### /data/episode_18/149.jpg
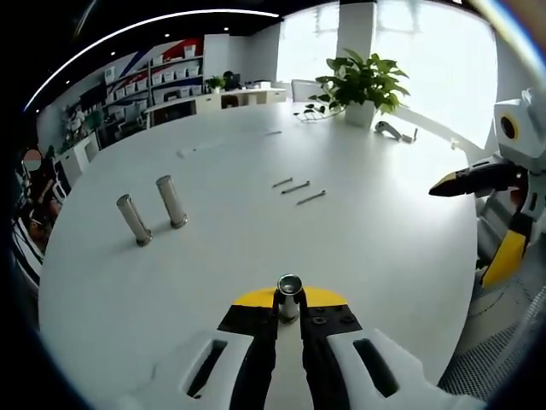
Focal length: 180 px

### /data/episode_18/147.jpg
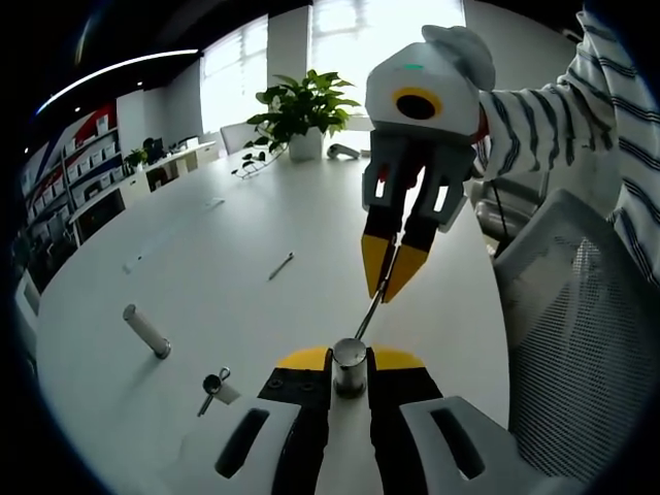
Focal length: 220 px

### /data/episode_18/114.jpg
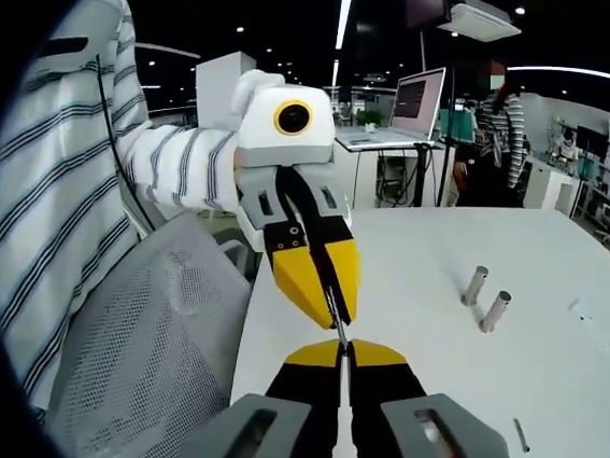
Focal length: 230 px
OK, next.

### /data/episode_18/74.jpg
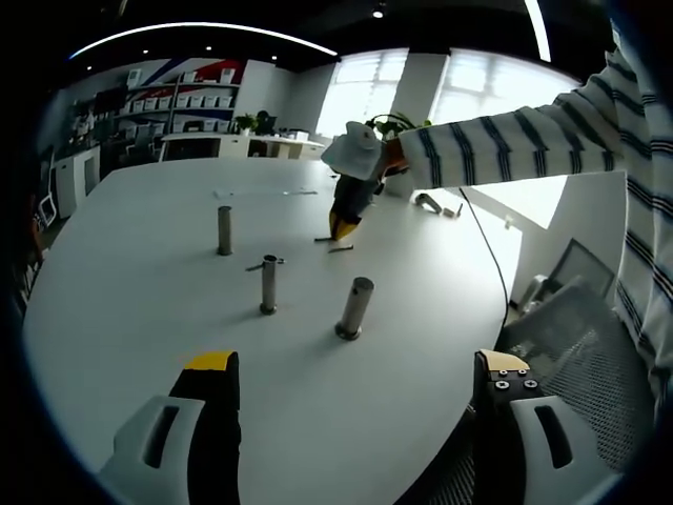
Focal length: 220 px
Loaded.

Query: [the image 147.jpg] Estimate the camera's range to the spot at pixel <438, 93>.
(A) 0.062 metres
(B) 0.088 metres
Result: B
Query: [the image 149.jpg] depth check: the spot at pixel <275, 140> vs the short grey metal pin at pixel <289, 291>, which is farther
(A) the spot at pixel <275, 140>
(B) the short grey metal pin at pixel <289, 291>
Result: A
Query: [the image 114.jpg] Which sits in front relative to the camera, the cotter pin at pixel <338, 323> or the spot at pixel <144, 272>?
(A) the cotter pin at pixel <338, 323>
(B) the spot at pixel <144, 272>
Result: A
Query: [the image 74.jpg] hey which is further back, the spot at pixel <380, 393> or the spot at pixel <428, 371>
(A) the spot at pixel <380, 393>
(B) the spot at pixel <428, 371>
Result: B
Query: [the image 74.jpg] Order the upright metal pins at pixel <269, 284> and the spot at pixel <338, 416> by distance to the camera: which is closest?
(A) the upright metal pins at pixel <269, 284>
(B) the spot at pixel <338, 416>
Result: B
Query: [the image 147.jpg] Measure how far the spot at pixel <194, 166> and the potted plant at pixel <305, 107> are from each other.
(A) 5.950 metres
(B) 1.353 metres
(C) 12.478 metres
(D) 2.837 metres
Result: D
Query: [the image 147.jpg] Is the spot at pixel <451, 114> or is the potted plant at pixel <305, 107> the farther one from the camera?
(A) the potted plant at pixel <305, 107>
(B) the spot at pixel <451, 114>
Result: A
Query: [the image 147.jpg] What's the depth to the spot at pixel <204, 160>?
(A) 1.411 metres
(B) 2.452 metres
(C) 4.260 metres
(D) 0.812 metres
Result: B
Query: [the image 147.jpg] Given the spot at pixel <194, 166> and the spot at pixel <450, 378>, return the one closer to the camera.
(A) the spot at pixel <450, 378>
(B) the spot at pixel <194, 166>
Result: A
